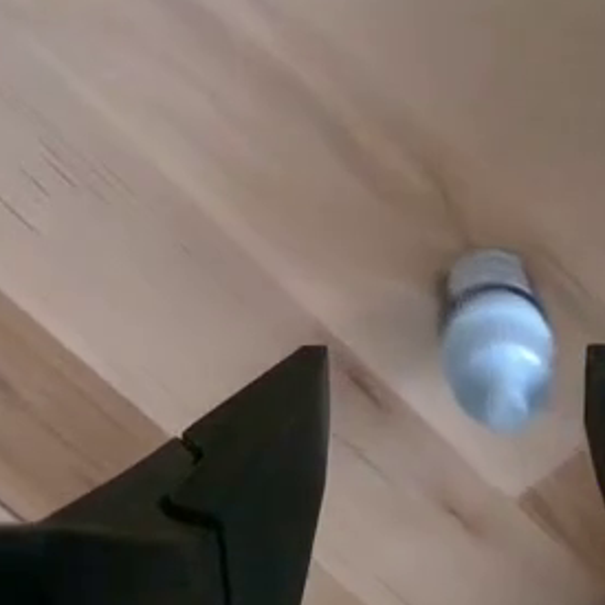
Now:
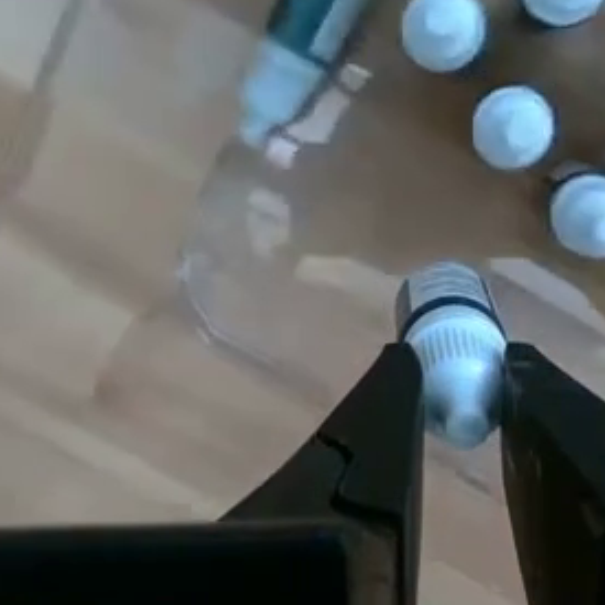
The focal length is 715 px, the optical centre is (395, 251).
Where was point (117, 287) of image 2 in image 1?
out of view
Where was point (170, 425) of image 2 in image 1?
out of view
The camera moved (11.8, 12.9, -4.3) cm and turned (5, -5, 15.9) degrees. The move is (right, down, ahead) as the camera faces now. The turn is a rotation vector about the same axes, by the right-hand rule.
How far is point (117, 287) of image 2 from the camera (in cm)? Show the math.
Same point in image 1: out of view, so can't triangulate
Depth by eye ≈ 21.1 cm
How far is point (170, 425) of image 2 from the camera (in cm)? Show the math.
Same point in image 1: out of view, so can't triangulate
Depth by eye ≈ 21.9 cm
